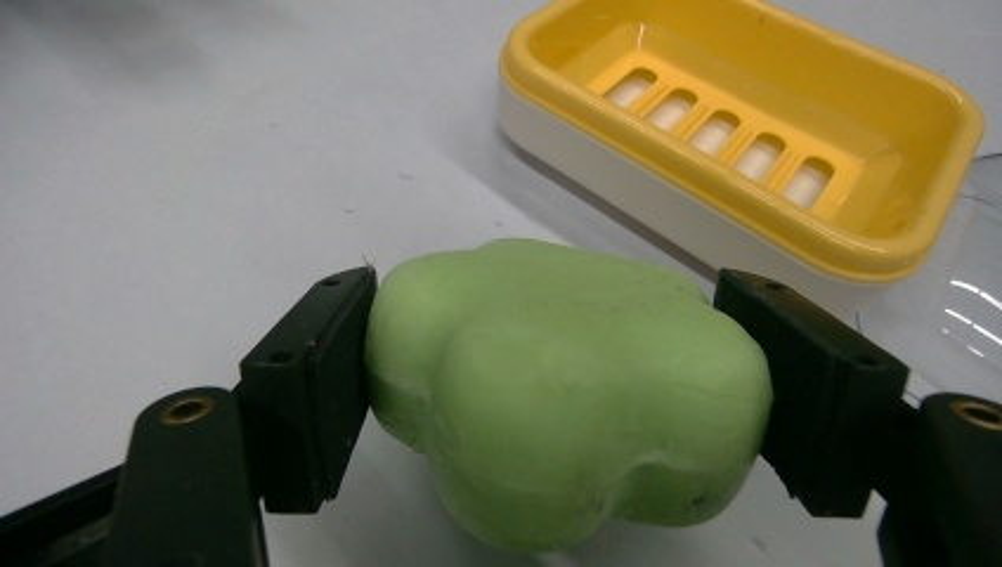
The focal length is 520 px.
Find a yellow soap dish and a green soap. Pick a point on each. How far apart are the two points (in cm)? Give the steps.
Yellow soap dish: at (766, 138), depth ≈ 17.9 cm
Green soap: at (568, 381), depth ≈ 6.3 cm
Gap across the image ≈ 10.6 cm
Depth gap = 17.9 − 6.3 = 11.6 cm
Total distance = √(gap across the image² + depth gap²) = √(10.6² + 11.6²) = 15.7 cm
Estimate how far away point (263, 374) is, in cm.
6.4
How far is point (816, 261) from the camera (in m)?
0.123
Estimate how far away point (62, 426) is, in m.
0.121
